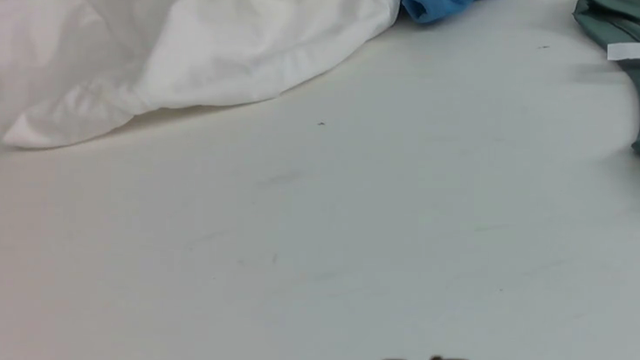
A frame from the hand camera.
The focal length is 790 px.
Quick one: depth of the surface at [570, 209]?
The z-distance from the camera to the surface at [570, 209] is 0.345 m.
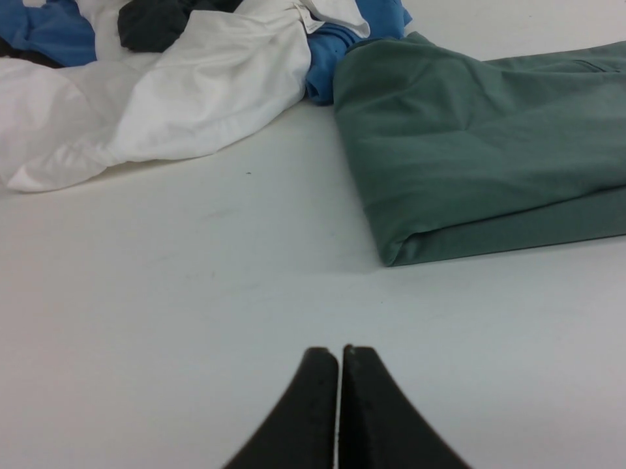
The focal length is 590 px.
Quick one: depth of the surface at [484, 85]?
The z-distance from the camera to the surface at [484, 85] is 0.421 m.
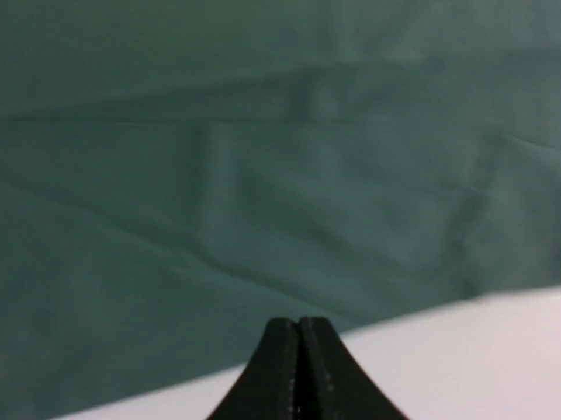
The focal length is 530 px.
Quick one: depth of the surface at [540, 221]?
The z-distance from the camera to the surface at [540, 221] is 0.306 m.
